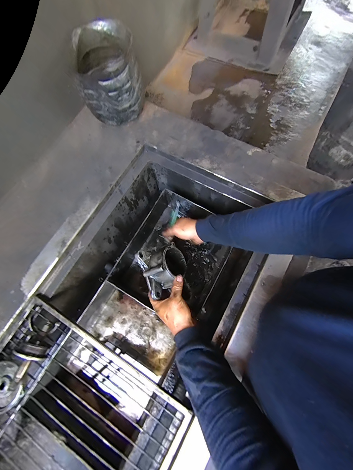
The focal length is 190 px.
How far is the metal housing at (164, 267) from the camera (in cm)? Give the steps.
Endpoints: (139, 251), (161, 299)
Real span: about 13.9 cm
Span in the image = sqrt((161 - 139)^2 + (299 - 251)^2) = 53 px
Depth = focal length * real span / span in the image = 190 * 13.9 / 53 = 49.8 cm
